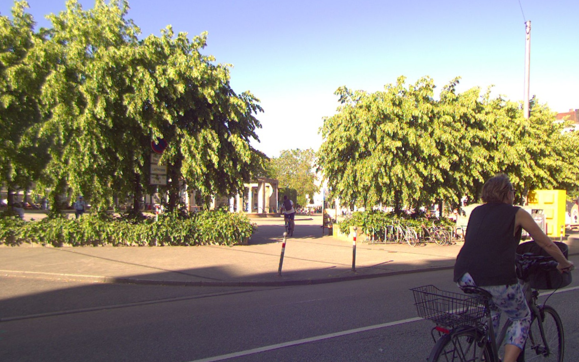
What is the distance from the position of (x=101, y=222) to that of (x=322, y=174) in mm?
9178

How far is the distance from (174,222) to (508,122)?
54.8ft

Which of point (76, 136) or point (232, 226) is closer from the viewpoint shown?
point (76, 136)

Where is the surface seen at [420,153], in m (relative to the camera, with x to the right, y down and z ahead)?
(5.65, -1.14, 16.59)

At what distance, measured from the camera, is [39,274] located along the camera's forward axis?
846 centimetres

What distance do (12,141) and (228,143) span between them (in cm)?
664

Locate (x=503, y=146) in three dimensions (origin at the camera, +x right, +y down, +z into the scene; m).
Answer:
(9.95, -1.54, 17.85)

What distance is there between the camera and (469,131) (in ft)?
56.3

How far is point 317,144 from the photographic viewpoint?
61.4 ft

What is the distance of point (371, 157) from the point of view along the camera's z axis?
50.5 feet

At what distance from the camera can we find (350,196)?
16.9 metres

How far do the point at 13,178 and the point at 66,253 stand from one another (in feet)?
13.6

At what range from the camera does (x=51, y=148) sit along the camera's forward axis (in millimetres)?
12408

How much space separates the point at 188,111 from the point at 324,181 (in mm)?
6354

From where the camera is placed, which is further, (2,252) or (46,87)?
(46,87)

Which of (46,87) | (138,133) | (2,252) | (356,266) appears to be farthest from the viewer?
(138,133)

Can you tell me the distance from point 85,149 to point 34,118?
2.23m

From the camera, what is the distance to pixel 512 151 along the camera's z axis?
696 inches

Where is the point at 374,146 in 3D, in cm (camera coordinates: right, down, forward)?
(342, -133, 1552)

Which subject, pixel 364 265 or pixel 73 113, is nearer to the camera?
pixel 364 265

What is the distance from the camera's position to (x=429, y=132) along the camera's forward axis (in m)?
16.4

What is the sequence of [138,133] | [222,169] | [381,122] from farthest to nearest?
1. [381,122]
2. [222,169]
3. [138,133]

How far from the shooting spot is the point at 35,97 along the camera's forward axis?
1252 cm
